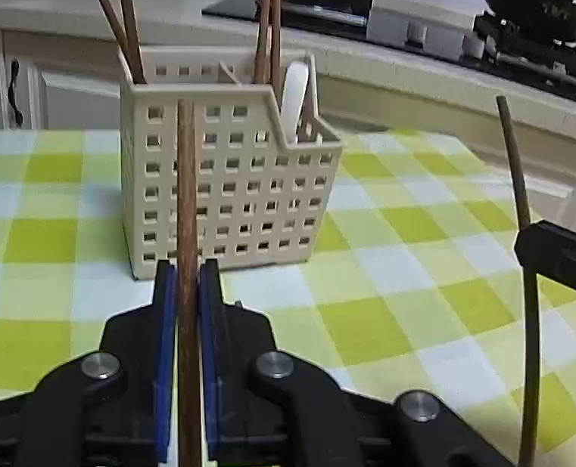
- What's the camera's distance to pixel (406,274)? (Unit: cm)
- Approximately 38.5 centimetres
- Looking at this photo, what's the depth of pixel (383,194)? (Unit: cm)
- Approximately 48.9 centimetres
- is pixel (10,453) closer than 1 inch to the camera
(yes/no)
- No
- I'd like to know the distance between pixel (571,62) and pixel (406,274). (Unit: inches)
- Approximately 26.9 inches
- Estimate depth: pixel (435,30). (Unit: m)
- Approximately 0.865 metres
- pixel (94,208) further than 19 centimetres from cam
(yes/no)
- Yes
